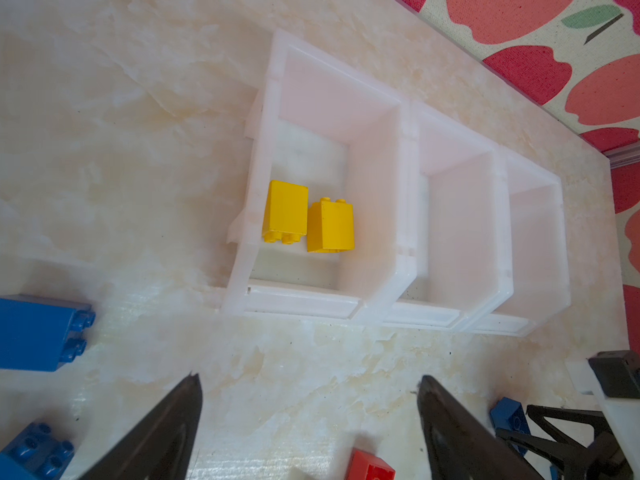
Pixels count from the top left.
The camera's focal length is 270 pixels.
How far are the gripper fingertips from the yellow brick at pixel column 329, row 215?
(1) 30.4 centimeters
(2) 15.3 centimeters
2
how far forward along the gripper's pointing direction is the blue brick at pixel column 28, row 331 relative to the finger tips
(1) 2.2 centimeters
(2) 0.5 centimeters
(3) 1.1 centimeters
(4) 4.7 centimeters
4
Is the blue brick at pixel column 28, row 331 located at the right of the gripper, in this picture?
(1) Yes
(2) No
2
